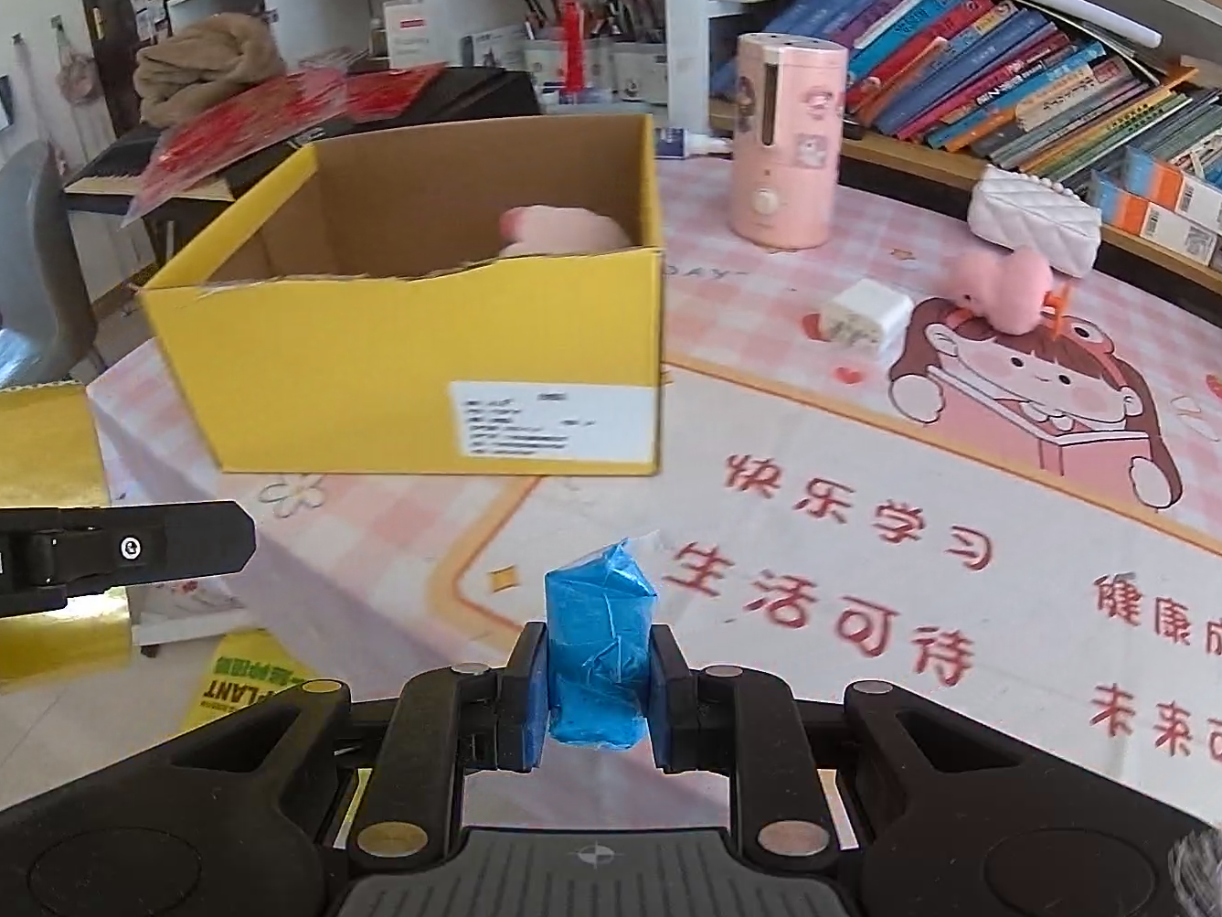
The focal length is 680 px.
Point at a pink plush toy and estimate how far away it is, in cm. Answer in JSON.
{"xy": [532, 228], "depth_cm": 36.7}
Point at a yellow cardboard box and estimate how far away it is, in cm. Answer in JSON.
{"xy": [344, 323], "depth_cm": 27.0}
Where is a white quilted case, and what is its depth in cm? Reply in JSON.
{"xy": [1014, 211], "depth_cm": 47.2}
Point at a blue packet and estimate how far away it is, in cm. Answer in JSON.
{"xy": [598, 599], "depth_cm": 12.4}
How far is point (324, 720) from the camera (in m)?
0.076
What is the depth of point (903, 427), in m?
0.346
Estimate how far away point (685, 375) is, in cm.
38.4
